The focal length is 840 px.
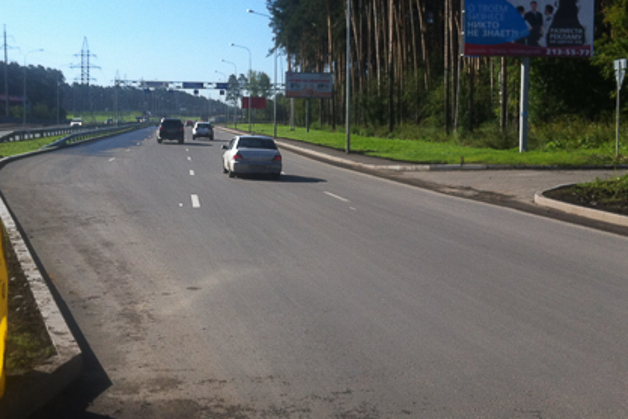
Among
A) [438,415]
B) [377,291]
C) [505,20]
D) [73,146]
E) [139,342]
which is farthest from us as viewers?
[73,146]

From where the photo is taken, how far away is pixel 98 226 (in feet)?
46.7

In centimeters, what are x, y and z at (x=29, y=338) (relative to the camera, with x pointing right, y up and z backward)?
(-218, -99, -635)

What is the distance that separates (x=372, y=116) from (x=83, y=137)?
95.5 feet

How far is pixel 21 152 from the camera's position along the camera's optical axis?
35.2 meters

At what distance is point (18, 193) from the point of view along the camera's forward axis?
762 inches

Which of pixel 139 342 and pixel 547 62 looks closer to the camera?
pixel 139 342

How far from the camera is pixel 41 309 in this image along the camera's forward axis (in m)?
7.28

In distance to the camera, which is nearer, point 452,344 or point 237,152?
point 452,344

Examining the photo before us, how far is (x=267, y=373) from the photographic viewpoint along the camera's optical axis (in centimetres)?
616

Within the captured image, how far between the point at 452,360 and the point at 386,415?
1385 millimetres

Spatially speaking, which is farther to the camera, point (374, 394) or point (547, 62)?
point (547, 62)

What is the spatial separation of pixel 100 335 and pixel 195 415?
2239 mm

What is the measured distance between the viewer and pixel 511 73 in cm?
5019

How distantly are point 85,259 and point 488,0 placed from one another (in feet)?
93.8

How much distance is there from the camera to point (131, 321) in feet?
25.2

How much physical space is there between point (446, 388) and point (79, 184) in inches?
715

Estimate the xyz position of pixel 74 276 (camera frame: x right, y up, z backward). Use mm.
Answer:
(-2812, -788, -9775)

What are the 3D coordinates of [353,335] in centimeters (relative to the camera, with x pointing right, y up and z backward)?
(33, -108, -727)

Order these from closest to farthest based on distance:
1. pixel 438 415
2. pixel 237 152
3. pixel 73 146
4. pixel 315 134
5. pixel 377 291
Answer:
pixel 438 415 < pixel 377 291 < pixel 237 152 < pixel 73 146 < pixel 315 134

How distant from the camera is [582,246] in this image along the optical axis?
12753 mm

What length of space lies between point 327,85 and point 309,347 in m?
73.4

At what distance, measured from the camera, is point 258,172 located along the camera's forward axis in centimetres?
2523
